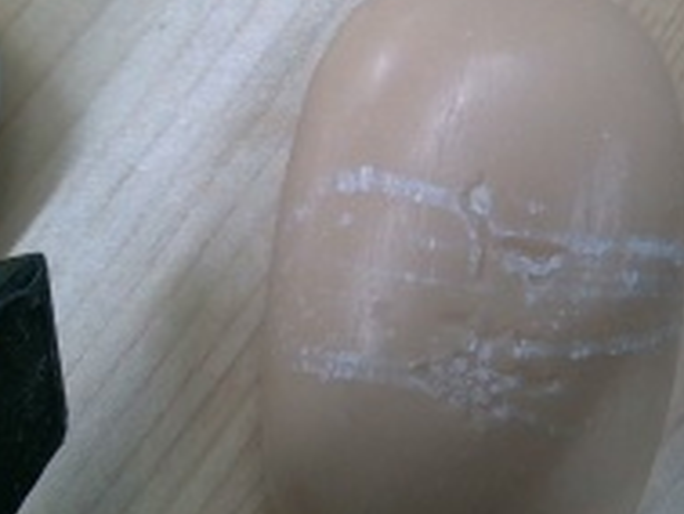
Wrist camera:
The front-to-back separation from the point at (522, 334) back to the point at (204, 295) is 27 mm.
From where the picture was taken, the pinkish-tan oval soap bar at pixel (479, 284) is about 100 mm away.
The point at (367, 276) has a depth from the camera of 101 mm.
